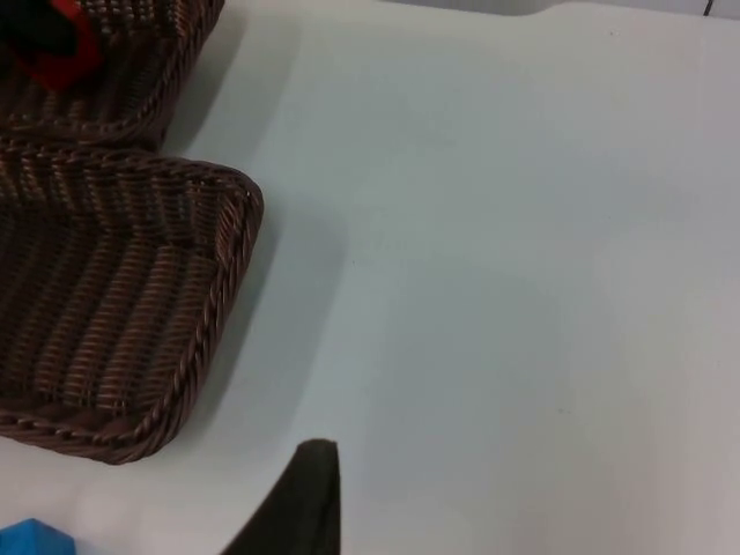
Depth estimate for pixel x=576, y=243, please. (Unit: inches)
about 18.8 inches
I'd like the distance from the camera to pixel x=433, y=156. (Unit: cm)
about 52.2 centimetres
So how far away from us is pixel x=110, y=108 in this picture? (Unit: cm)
about 54.0 centimetres
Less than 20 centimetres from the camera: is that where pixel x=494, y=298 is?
no
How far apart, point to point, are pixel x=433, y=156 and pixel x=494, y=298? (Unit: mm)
about 128 millimetres
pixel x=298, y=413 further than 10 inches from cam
yes
